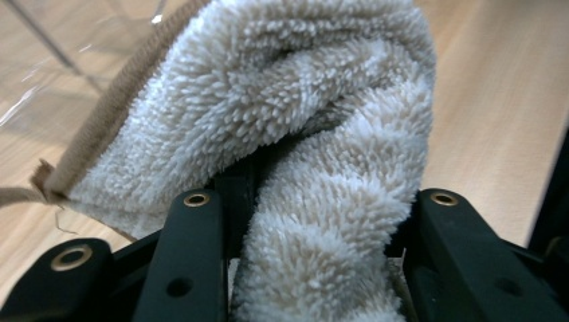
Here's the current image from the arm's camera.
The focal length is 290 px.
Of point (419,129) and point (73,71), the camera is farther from point (73,71).
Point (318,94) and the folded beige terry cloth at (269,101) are 1.2cm apart.
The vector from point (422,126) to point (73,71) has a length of 28.7cm.
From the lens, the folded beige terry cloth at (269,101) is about 7.2cm away.
